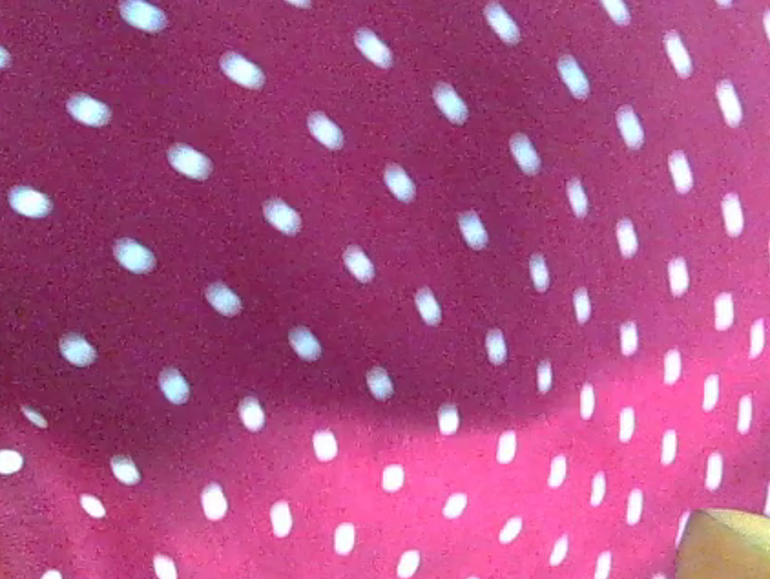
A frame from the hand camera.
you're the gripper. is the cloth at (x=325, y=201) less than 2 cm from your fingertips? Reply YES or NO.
NO
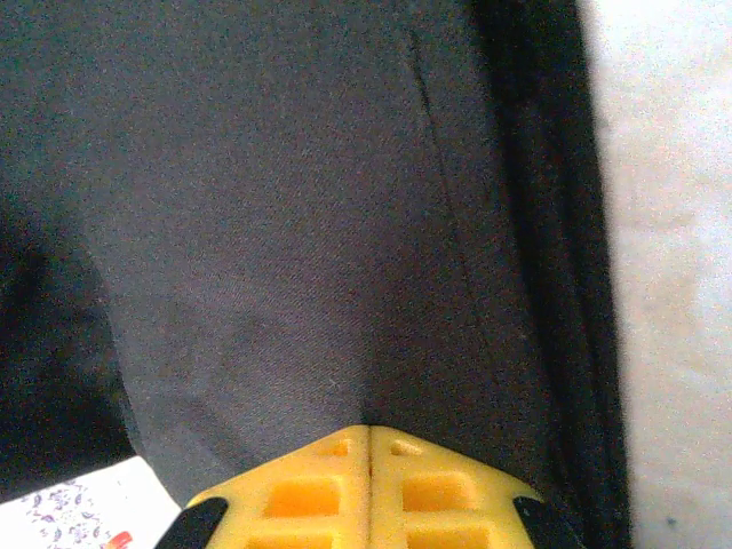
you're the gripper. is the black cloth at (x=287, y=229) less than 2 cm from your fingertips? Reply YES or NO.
NO
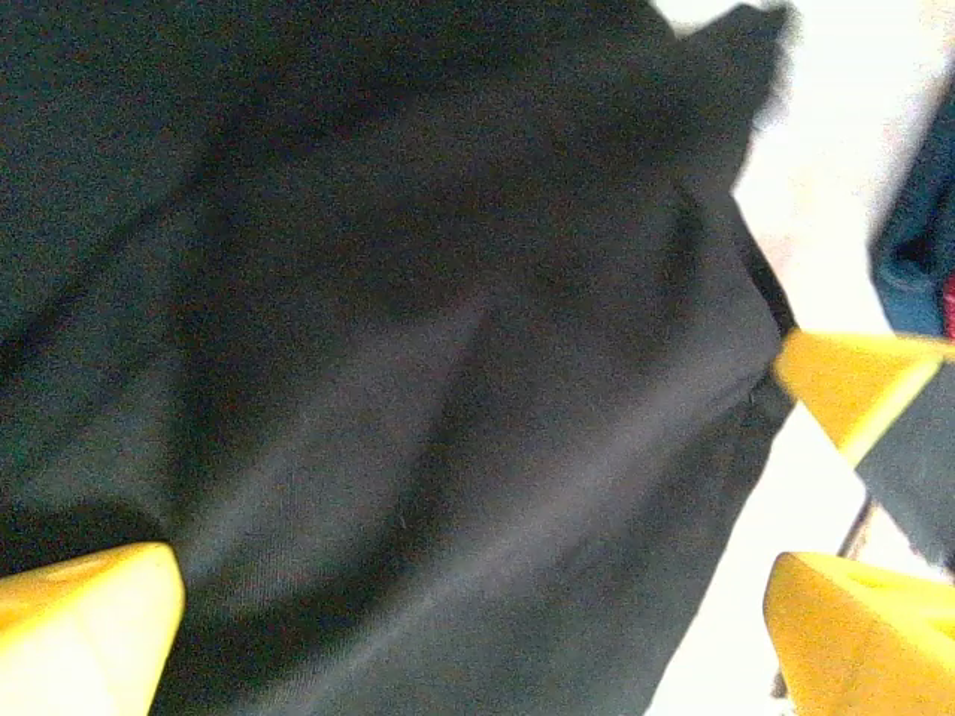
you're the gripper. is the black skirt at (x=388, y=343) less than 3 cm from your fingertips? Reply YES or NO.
NO
